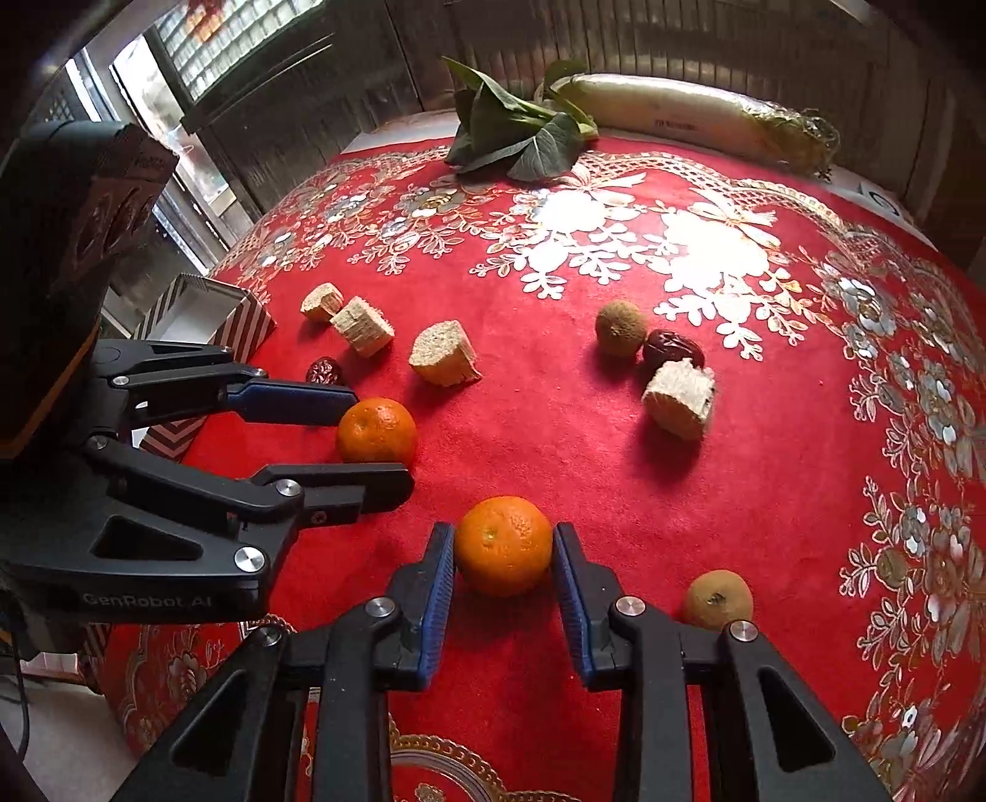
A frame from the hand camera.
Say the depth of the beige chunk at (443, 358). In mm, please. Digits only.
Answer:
158
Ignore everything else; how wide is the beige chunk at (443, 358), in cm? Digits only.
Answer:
2.8
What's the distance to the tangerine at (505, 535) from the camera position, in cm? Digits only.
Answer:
10.8
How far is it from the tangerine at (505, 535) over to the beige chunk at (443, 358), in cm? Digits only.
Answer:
8.4
